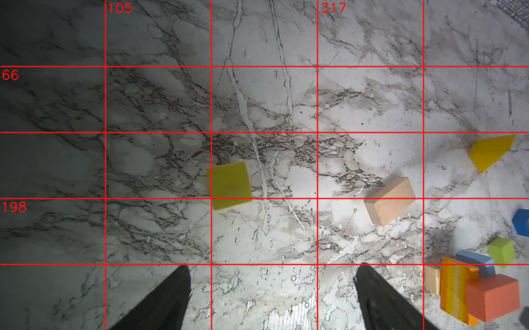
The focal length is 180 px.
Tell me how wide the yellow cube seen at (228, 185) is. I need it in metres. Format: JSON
{"value_m": 0.030}
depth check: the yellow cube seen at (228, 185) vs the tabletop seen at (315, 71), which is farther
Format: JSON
{"value": "tabletop"}
